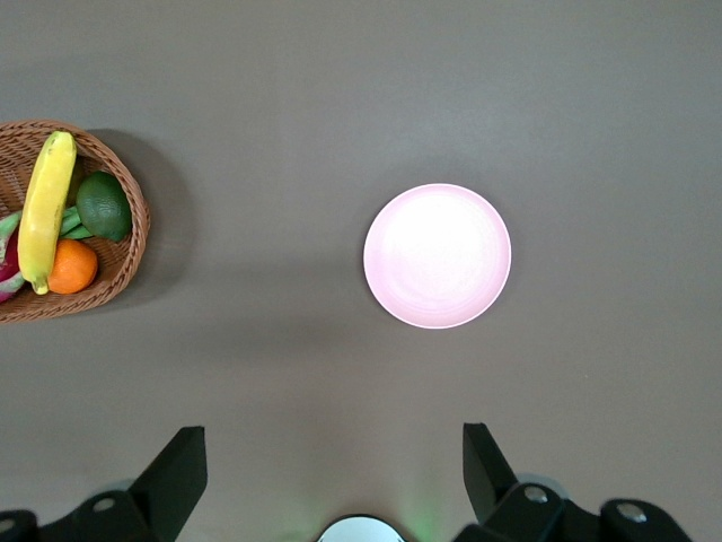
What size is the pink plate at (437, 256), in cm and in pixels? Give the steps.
True size ≈ 20.0 cm
Edges: (363, 256), (511, 256)
Size in the image = 511 - 363 = 148 px
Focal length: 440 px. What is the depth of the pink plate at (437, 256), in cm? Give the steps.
Distance = focal length × true size / size in the image = 440 × 20.0 / 148 = 59.5 cm
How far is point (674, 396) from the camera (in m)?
0.64
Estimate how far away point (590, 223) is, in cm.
59.5
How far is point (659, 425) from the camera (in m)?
0.65
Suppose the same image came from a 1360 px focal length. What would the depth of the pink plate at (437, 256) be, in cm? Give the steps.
Distance = focal length × true size / size in the image = 1360 × 20.0 / 148 = 183.8 cm
